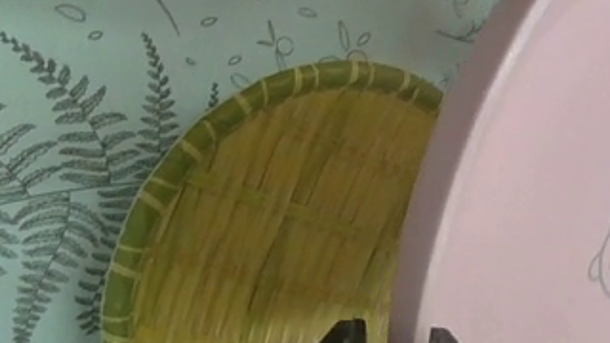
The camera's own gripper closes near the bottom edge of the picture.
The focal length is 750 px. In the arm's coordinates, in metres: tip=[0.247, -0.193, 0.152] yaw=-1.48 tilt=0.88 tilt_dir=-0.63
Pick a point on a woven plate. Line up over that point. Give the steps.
Woven plate: pixel (264, 229)
Spot straight below the gripper: (165, 233)
Gap right in the image ~ 0.039 m
Gap up in the image ~ -0.006 m
Image right, in the arm's axes = (cos(yaw), sin(yaw)) = (cos(-1.48), sin(-1.48)) = (0.091, -0.996)
Image up, in the arm's axes = (-sin(yaw), cos(yaw)) = (0.996, 0.091)
Move = gap right * image right + gap up * image up = 0.039 * (0.091, -0.996) + (-0.006) * (0.996, 0.091) = (-0.002, -0.039) m
Goal = tip + move = (0.247, -0.193) + (-0.002, -0.039) = (0.245, -0.232) m
Distance to move = sqrt((-0.002)**2 + (-0.039)**2) = 0.039 m
Lined up to begin with (within 0.02 m)? 0.039 >= 0.02, so no
